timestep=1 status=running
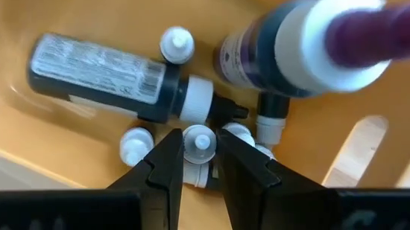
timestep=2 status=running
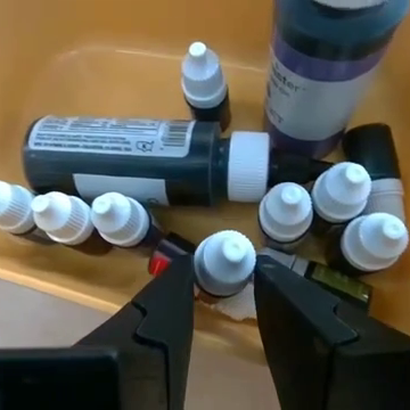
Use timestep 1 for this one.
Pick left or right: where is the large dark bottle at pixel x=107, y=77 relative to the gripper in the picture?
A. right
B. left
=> B
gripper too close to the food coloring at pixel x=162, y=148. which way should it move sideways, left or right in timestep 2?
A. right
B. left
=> A
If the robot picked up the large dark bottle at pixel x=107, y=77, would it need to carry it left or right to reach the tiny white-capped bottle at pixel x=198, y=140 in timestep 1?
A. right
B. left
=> A
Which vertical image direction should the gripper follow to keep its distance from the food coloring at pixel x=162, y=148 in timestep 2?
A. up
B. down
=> B
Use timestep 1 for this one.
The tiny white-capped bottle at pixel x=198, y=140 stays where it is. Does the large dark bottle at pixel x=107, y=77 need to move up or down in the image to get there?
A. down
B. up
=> A
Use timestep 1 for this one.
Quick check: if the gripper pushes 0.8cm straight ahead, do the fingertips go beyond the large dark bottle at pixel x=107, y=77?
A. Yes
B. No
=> B
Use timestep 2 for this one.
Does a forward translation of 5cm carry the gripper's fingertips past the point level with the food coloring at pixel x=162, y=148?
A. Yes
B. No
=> A
